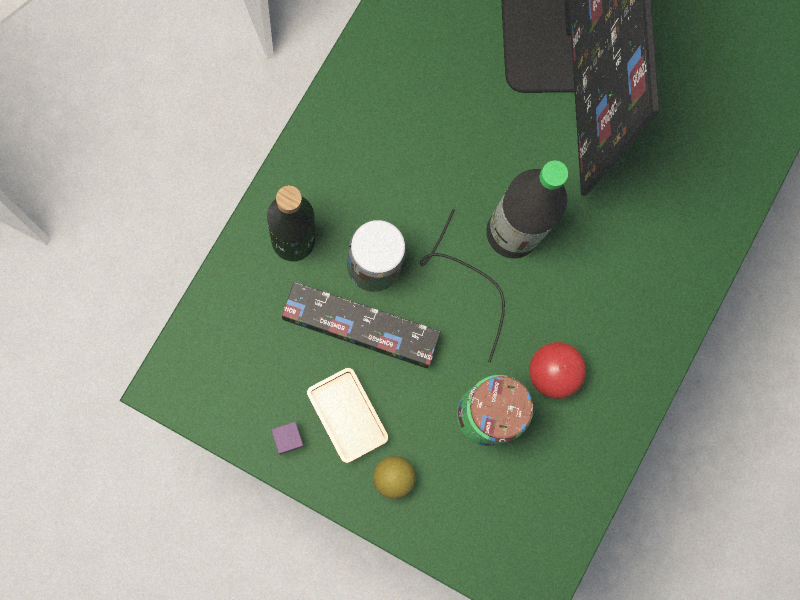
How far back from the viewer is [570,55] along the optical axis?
1696 millimetres

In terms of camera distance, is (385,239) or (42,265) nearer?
(385,239)

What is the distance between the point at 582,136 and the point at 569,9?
19.4cm

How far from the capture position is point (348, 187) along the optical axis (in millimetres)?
1652

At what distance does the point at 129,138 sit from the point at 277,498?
761 millimetres

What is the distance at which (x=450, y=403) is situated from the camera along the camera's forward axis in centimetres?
161.0

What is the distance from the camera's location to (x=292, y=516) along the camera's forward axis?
7.301 ft

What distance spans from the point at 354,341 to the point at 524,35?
0.508m

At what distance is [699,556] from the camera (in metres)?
2.263

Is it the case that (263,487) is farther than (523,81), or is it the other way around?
(263,487)

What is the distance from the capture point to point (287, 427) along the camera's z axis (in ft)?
5.109

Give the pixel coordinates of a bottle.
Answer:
(528, 210)

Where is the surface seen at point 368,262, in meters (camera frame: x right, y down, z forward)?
(-0.040, -0.048, 1.503)

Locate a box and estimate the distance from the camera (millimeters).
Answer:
(360, 325), 1581 millimeters

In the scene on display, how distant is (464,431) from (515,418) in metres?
0.121

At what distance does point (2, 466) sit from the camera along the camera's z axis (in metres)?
2.206

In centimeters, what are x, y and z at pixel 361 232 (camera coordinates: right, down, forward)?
(-4.9, -8.6, 150.9)

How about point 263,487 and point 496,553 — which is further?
point 263,487

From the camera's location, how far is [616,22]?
1384 mm
